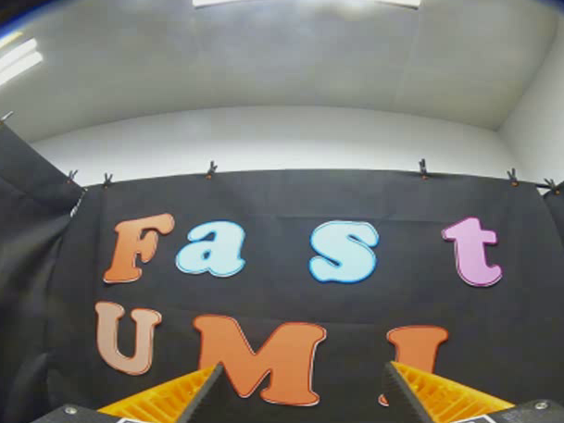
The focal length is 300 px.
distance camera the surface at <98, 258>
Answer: 44.9in
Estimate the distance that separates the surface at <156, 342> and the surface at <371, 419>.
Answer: 29.0in
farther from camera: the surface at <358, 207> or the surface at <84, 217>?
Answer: The surface at <84, 217>
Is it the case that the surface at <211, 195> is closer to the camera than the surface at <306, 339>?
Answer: No
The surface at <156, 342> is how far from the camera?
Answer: 34.0in
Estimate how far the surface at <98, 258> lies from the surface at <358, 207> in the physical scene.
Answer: 43.7in
